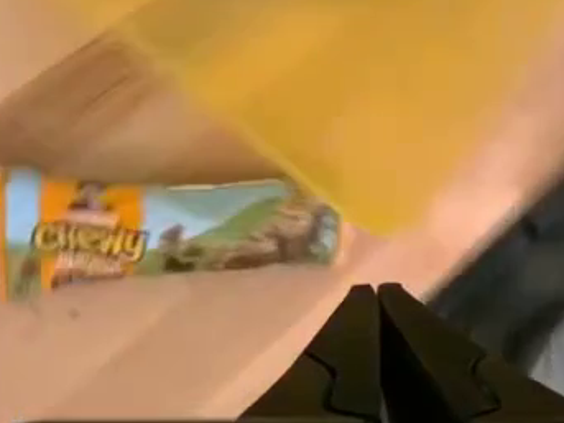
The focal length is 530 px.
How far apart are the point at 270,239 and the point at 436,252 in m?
0.11

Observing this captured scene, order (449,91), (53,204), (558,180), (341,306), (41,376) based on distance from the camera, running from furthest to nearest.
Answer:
(558,180), (449,91), (41,376), (53,204), (341,306)

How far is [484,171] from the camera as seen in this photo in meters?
0.27

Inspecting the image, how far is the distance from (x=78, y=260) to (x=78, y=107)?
52 mm

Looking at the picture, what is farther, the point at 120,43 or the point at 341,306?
the point at 120,43

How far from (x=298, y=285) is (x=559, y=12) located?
196 millimetres

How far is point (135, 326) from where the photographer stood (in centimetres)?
21.6

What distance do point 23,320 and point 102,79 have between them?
9.0cm

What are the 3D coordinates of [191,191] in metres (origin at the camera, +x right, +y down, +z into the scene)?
(-0.031, -0.007, 0.191)

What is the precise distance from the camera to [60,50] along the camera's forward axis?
0.18m

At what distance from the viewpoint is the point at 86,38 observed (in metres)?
0.18

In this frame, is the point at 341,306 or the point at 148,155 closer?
the point at 341,306

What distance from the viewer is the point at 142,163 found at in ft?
0.65

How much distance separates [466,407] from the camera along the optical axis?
2.34 inches

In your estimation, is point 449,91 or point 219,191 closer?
point 219,191

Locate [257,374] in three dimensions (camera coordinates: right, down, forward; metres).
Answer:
(-0.011, 0.075, 0.247)

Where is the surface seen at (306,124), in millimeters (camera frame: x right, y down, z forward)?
(11, -36, 223)

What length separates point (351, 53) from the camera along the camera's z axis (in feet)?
0.73

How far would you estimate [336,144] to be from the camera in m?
0.23

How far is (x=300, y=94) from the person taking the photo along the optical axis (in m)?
0.22

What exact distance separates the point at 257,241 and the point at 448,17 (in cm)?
13.7

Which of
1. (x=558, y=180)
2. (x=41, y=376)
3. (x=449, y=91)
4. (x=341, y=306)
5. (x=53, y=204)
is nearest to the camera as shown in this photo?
(x=341, y=306)
